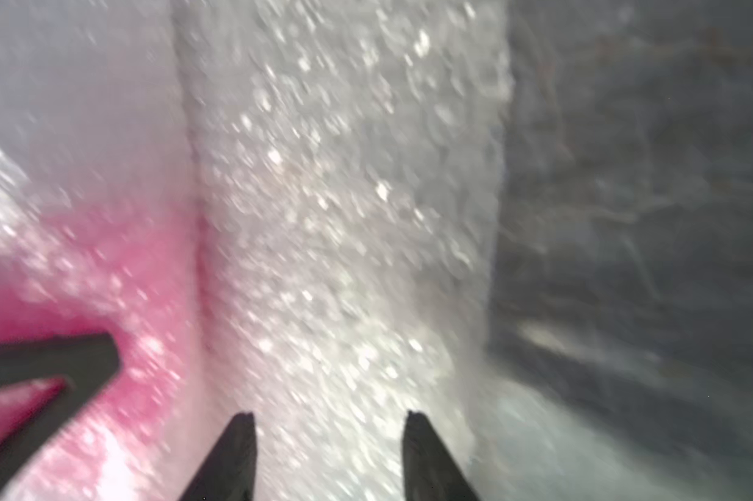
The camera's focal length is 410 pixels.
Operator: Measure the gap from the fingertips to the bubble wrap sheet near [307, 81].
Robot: About 9 cm straight-line.
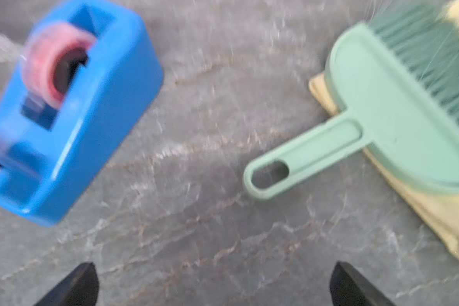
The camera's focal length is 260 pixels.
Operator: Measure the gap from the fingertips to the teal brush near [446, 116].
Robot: About 17 cm straight-line.
